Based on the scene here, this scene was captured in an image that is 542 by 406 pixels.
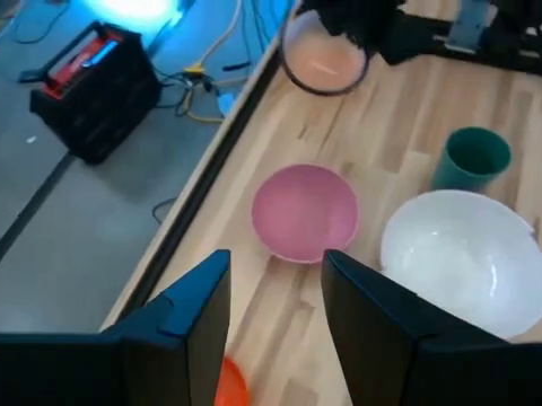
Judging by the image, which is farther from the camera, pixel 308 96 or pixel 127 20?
pixel 127 20

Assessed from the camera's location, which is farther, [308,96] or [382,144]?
[308,96]

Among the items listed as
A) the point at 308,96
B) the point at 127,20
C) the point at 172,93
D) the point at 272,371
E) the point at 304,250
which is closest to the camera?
the point at 272,371

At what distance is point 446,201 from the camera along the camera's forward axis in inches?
19.35

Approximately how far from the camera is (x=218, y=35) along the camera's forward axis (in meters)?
1.973

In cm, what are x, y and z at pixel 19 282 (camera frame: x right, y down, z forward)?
(-104.2, 33.0, 142.0)

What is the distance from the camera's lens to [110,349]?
1.33 inches

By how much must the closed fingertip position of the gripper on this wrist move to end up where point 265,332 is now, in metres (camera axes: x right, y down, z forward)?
(-0.009, 0.158, 0.391)

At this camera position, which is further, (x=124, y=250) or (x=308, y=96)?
(x=124, y=250)

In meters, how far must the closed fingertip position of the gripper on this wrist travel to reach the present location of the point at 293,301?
0.426

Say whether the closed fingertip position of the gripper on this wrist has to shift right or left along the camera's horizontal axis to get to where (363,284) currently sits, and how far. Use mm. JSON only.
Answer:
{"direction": "right", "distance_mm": 19}

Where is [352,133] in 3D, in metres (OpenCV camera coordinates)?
(0.140, -0.120, 0.647)

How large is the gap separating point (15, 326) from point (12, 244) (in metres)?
0.368

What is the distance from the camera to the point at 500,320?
44.6cm

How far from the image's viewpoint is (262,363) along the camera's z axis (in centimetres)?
48.4

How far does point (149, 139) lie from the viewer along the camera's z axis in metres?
1.695

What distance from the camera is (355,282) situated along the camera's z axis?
82mm

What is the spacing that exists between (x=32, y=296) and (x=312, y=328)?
1371 mm

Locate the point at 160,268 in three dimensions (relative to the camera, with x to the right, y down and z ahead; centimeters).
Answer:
(-16.9, 10.1, 54.5)

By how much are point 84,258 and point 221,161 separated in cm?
111.1

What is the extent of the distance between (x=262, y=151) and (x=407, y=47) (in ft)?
0.890

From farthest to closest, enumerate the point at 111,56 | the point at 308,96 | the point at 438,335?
the point at 111,56, the point at 308,96, the point at 438,335

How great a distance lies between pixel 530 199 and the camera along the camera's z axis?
22.62 inches

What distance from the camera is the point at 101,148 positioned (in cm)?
159.2

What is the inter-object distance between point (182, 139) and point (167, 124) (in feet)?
0.402

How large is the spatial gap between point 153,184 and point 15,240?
0.655 metres

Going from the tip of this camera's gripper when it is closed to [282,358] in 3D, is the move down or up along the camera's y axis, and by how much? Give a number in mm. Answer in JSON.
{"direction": "down", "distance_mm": 186}
